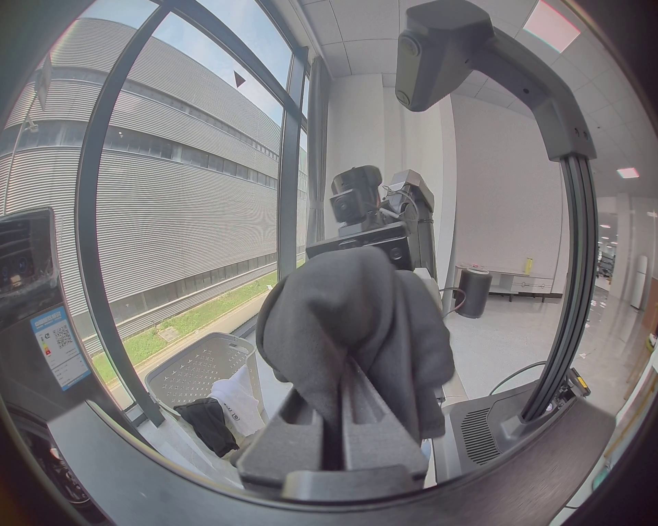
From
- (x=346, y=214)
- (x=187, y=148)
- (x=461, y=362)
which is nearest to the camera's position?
(x=346, y=214)

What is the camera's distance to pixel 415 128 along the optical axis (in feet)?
5.756

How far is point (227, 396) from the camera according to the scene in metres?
0.387

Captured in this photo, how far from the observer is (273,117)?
117.7 cm

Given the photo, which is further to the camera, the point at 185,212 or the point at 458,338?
the point at 458,338

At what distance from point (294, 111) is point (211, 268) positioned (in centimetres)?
152.5

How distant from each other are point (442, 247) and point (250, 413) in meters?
1.584

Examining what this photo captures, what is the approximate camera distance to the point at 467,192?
6.195 feet

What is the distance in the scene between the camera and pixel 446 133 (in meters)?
1.086

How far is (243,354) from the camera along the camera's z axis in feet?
1.985

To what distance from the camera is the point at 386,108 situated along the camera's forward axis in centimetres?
175.9

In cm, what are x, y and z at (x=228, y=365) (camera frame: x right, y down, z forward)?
(-42.0, 41.4, 62.0)

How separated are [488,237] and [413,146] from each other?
1.568 metres

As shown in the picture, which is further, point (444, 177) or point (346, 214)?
point (444, 177)

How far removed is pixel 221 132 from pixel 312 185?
1021 millimetres

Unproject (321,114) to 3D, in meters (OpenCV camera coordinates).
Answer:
(-0.095, -1.620, 1.577)

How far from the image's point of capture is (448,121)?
1054 mm

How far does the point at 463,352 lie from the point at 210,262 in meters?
1.854

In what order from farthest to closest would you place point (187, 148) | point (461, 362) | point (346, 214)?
1. point (461, 362)
2. point (187, 148)
3. point (346, 214)

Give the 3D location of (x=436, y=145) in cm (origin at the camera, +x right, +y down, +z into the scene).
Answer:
(91.4, -103.6, 124.6)

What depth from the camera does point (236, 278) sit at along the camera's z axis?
1072mm

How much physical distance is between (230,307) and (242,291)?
0.449 ft

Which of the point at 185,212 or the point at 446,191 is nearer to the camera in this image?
the point at 185,212
